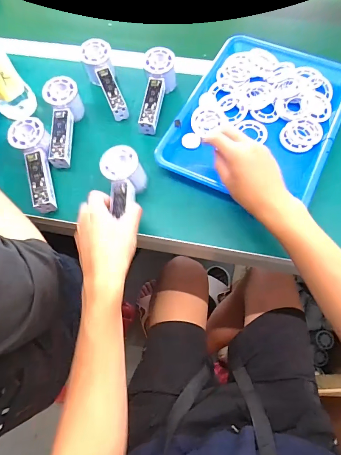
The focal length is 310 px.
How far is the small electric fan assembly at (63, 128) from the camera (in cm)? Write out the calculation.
Edges: (60, 75), (68, 168)
True size ≈ 15.8 cm
Apparent size = sqrt((68 - 60)^2 + (168 - 75)^2) = 93 px
Depth = focal length * true size / apparent size = 310 * 15.8 / 93 = 52.7 cm
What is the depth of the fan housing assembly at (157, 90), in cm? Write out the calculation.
Edges: (162, 46), (153, 135)
True size ≈ 15.6 cm
Apparent size = sqrt((162 - 153)^2 + (135 - 46)^2) = 89 px
Depth = focal length * true size / apparent size = 310 * 15.6 / 89 = 54.3 cm
